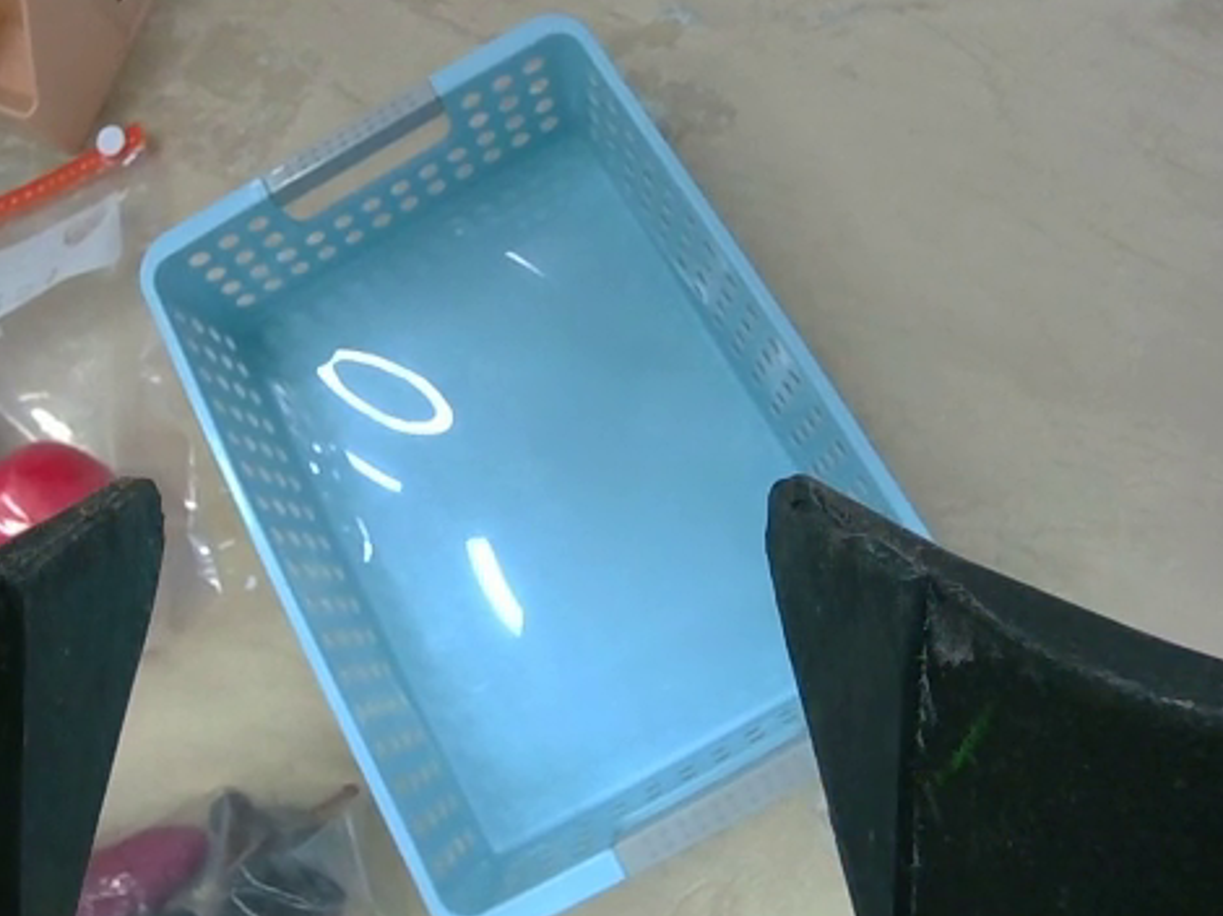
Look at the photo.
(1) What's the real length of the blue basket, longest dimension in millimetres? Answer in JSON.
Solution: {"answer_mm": 295}
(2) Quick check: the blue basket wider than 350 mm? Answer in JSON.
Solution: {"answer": false}
